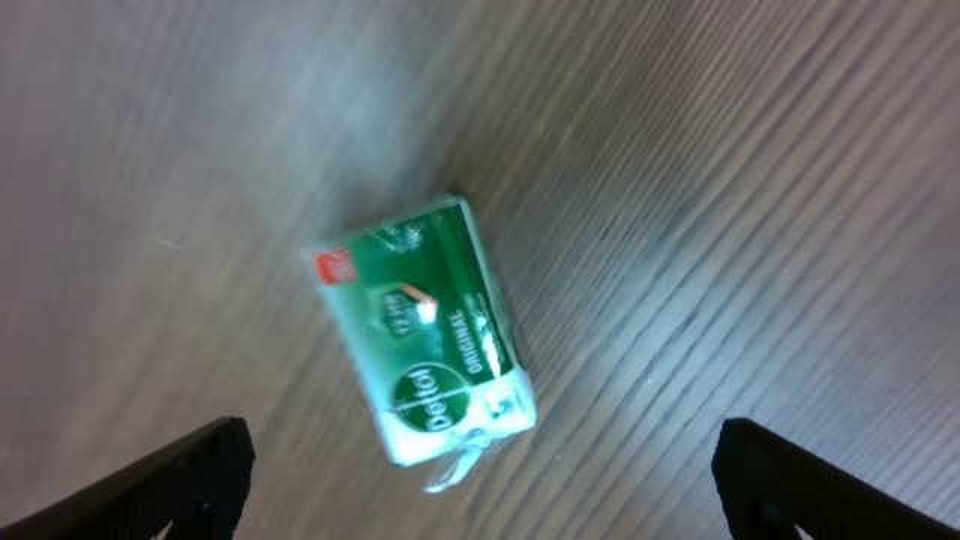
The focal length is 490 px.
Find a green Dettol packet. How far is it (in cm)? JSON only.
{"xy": [405, 275], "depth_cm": 16.4}
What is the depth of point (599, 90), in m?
0.17
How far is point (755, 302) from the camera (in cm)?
19.9
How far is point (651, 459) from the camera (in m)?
0.22
